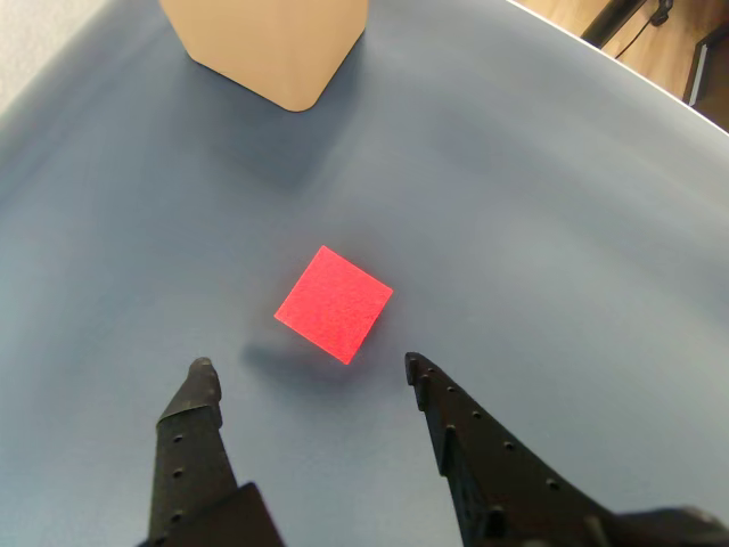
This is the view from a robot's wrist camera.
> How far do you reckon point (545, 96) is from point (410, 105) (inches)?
Approximately 3.7 inches.
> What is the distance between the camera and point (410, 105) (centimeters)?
18.3 centimeters.
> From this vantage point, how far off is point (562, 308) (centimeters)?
Estimated at 17.4 centimeters.
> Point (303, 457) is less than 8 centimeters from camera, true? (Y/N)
N
